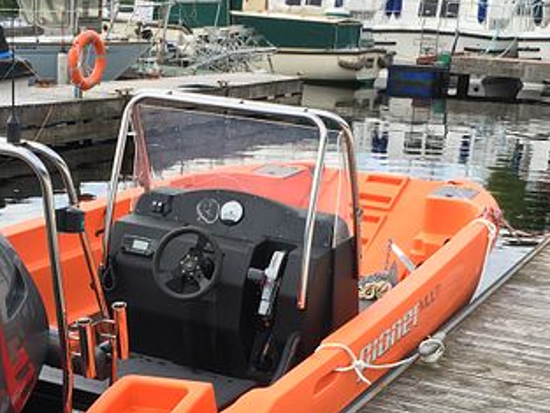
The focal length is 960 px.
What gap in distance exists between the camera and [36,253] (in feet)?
16.5

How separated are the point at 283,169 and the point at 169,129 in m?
0.62

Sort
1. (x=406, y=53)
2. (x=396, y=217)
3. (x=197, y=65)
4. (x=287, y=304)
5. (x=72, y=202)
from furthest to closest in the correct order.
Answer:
(x=406, y=53)
(x=197, y=65)
(x=396, y=217)
(x=287, y=304)
(x=72, y=202)

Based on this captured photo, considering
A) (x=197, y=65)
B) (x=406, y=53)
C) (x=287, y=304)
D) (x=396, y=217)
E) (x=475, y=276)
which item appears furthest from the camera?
(x=406, y=53)

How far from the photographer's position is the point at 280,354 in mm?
4373

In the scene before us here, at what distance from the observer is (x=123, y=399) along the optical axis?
3606 mm

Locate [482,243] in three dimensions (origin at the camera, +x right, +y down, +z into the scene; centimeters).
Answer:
(125, 22, 592)

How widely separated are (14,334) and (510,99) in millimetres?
24330

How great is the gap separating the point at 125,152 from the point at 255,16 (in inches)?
899

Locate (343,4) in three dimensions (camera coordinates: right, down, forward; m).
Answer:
(2.12, -6.32, 30.18)

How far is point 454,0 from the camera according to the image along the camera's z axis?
28.7m

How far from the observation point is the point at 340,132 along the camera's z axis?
14.3 feet

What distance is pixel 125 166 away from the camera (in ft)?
16.5

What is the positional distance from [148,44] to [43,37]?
210cm

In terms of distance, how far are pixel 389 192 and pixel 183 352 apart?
10.9ft

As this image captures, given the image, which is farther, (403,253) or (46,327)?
(403,253)

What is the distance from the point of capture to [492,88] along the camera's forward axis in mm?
26806

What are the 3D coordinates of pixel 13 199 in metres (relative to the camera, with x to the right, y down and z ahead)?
(-3.20, -0.09, 11.47)

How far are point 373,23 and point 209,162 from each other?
84.0ft

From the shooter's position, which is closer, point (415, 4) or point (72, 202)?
point (72, 202)

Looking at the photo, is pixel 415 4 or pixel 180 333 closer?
pixel 180 333

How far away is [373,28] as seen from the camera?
29103mm

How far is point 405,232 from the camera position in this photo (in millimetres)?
7055
